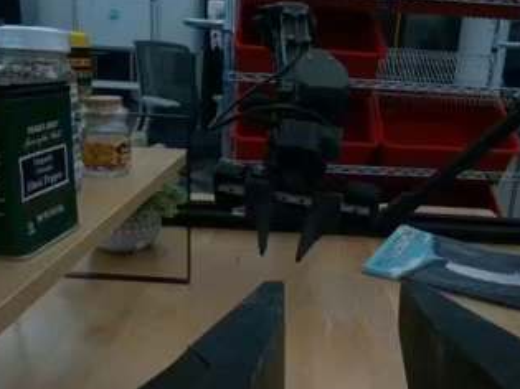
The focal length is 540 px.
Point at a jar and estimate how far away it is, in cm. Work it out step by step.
Pixel: (106, 144)
Edges: (86, 136), (129, 136)
Span in the image = 129 - 86 = 43 px
True span ≈ 3.1 cm
Distance from the camera = focal length · true span / span in the image = 540 · 3.1 / 43 = 38.9 cm
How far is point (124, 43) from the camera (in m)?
4.628
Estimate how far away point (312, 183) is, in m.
0.577
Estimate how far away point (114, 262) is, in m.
0.606
